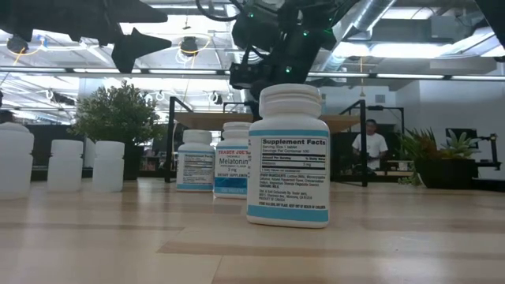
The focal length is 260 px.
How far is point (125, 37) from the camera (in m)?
0.437
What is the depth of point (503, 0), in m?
0.373
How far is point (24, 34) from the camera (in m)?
0.379
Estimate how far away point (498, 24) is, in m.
0.393
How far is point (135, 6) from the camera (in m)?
0.376
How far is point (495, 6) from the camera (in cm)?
38.6
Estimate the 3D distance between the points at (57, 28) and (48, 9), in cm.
2.6
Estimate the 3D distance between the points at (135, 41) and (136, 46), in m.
0.011
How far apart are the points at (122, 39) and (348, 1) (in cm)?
36.5
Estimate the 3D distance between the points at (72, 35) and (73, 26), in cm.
2.2
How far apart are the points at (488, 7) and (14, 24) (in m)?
0.702
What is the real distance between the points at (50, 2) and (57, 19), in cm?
2.2
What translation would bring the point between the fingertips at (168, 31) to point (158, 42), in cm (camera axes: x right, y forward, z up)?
-2.4, 2.0, -0.9
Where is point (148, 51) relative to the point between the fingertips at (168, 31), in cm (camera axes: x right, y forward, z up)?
-4.0, 1.9, -2.5
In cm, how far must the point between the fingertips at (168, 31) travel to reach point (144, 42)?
5.2
